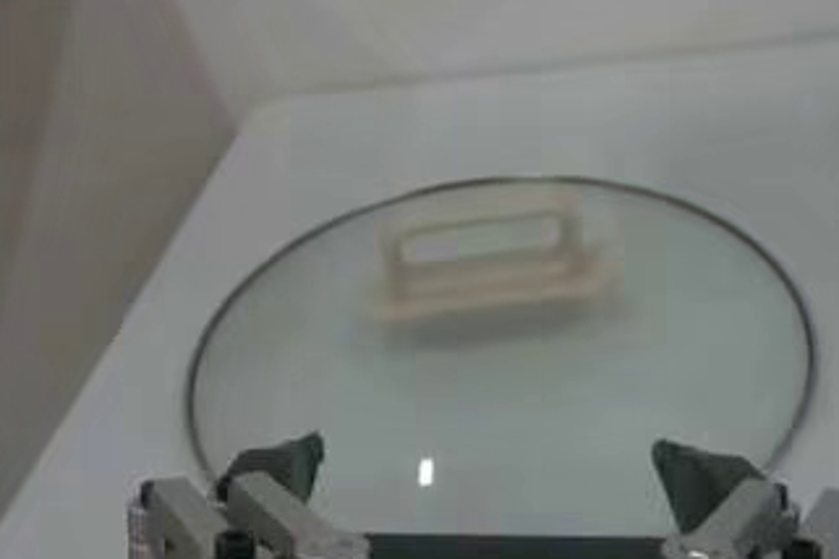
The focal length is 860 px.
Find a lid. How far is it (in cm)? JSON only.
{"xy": [505, 327], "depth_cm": 39.8}
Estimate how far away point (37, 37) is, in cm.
66.8
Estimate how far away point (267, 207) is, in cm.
52.6
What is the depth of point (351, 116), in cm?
62.8
